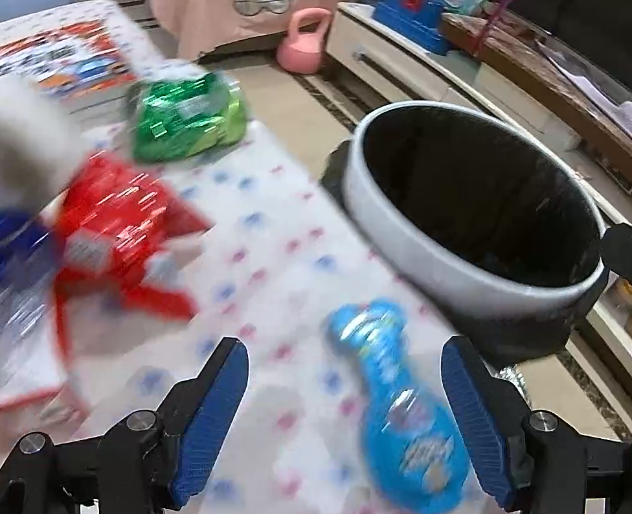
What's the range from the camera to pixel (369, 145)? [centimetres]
28.4cm
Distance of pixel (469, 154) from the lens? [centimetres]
34.1cm
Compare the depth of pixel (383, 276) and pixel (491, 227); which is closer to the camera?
Pixel (383, 276)
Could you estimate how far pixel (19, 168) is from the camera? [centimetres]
11.3cm
